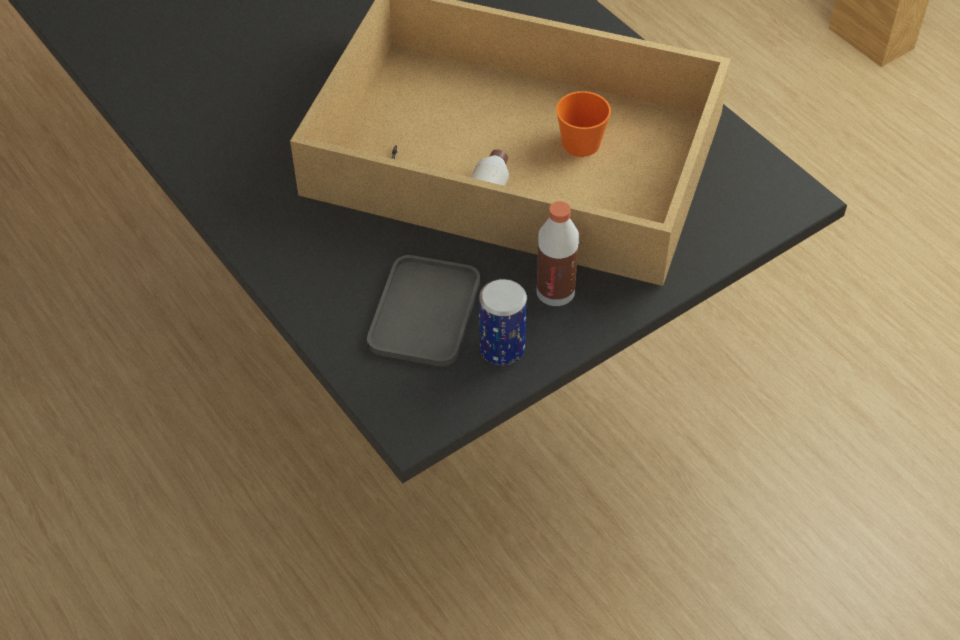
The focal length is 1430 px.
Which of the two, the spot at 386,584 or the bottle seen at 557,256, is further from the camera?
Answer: The spot at 386,584.
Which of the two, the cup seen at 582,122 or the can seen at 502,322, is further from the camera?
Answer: The cup.
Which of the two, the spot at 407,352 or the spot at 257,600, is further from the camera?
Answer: The spot at 257,600.
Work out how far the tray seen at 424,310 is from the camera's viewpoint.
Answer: 2.14 m.
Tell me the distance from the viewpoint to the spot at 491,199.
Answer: 2.15 m.
